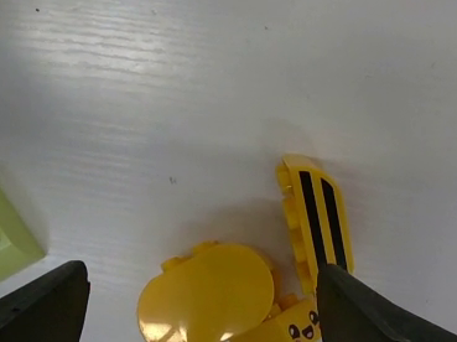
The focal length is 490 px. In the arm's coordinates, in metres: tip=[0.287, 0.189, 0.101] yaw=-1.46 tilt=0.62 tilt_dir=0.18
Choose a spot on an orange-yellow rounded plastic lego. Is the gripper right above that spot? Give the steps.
Orange-yellow rounded plastic lego: at (209, 299)
Going straight down, the gripper lands at: (216, 206)
Error right in the image ≈ -0.002 m
Error up in the image ≈ -0.032 m
Image right, in the arm's axes = (cos(yaw), sin(yaw)) = (cos(-1.46), sin(-1.46)) = (0.111, -0.994)
Image up, in the arm's axes = (-sin(yaw), cos(yaw)) = (0.994, 0.111)
Move = error right · image right + error up · image up = -0.002 · (0.111, -0.994) + (-0.032) · (0.994, 0.111) = (-0.032, -0.002) m
New position = tip + move = (0.287, 0.189) + (-0.032, -0.002) = (0.255, 0.187) m
Length of the move = √((-0.032)² + (-0.002)²) = 0.032 m
Lined up (within 0.02 m)? 0.032 ≥ 0.02, so no
